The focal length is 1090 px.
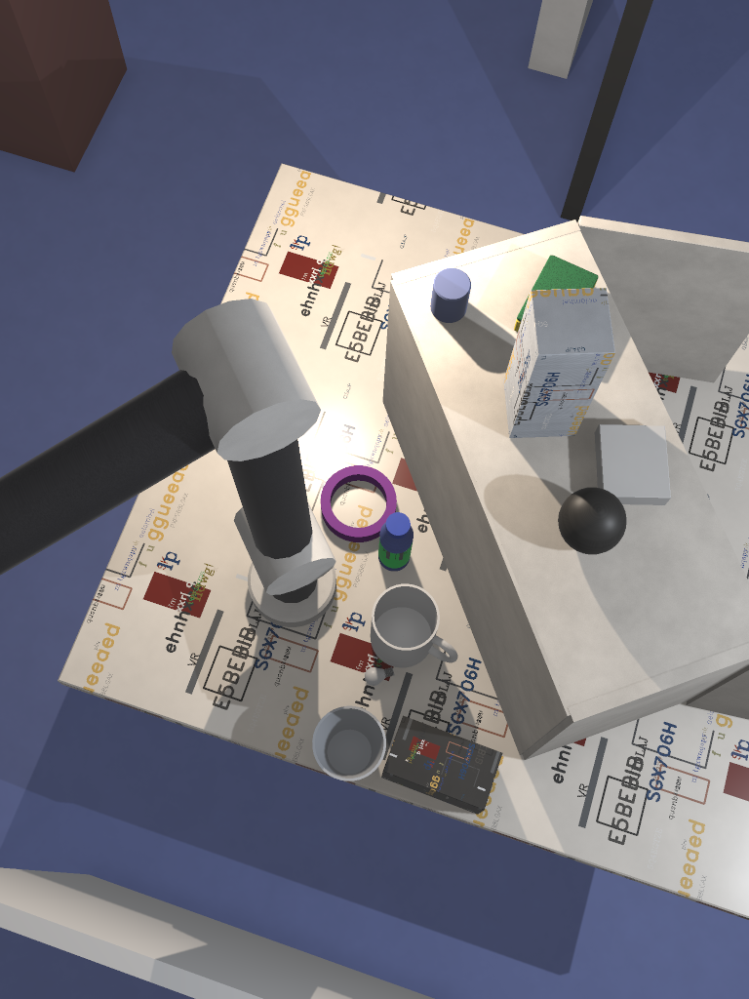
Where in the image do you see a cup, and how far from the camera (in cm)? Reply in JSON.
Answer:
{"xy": [349, 743], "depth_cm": 137.6}

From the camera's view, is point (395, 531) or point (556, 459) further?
point (395, 531)

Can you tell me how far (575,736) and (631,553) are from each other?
10.56 inches

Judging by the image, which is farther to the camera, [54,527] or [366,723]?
[366,723]

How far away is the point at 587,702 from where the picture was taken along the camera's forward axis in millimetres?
1080

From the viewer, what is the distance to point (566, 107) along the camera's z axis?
2.515 m

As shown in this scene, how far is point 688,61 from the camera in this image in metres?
2.567

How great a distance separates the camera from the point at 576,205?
2.353 metres

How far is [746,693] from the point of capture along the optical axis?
1.275m

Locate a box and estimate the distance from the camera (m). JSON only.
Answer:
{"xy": [633, 462], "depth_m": 1.142}

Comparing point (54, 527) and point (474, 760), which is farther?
point (474, 760)

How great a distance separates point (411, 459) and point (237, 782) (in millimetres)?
829

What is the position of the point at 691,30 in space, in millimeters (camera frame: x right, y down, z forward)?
(754, -1113, 2599)

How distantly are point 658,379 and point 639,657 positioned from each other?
58.8 cm

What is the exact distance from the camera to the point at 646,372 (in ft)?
3.954

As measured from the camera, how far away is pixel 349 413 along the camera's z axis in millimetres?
1534

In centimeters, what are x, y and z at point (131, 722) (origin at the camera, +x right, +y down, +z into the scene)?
(-45.0, 41.2, 202.3)

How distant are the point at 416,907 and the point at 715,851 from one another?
73.2 cm

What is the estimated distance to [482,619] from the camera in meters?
1.337
